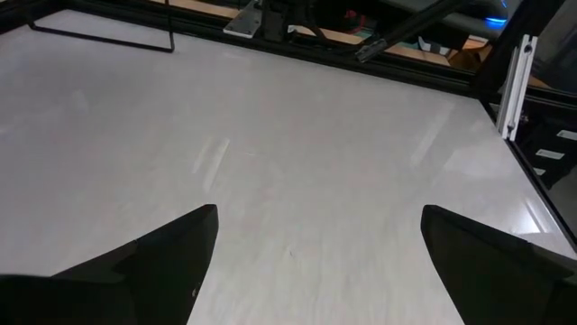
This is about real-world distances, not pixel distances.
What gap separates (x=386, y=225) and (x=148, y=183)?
223 millimetres

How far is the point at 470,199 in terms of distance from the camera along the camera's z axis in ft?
1.044

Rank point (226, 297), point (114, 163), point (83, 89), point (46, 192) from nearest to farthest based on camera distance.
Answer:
point (226, 297) → point (46, 192) → point (114, 163) → point (83, 89)

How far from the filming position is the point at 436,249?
3.75 inches

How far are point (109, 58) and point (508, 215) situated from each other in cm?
53.5

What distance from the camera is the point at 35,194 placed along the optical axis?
0.237 meters

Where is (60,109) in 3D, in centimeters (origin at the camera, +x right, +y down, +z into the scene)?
(-24.9, -6.0, 31.2)

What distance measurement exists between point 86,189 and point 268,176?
0.160 metres

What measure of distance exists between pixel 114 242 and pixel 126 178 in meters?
0.066

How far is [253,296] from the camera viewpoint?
209mm

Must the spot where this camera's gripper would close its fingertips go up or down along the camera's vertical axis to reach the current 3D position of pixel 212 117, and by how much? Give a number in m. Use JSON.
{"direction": "up", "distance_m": 0.075}

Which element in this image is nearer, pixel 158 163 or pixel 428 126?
pixel 158 163

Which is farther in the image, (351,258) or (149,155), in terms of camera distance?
(149,155)

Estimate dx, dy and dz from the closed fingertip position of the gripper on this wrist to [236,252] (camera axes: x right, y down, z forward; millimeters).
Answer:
(-53, 50, 121)

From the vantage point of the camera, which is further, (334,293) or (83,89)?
(83,89)

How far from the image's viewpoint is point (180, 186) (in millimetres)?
267

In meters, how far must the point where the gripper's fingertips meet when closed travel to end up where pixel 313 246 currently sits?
0.145

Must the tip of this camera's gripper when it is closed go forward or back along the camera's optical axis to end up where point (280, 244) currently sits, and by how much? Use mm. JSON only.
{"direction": "forward", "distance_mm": 132}

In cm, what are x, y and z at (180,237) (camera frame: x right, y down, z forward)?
(-3.0, 2.0, 7.9)

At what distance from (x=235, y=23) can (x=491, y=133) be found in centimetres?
45.0

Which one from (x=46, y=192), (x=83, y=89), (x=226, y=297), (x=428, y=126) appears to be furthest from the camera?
(x=428, y=126)

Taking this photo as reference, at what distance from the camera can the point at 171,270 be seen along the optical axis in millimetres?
75

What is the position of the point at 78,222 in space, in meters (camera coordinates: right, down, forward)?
(-0.166, 0.045, 0.226)

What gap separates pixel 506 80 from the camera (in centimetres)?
44.0

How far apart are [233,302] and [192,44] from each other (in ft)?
1.348

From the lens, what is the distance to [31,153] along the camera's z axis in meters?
0.265

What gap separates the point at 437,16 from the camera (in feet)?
1.374
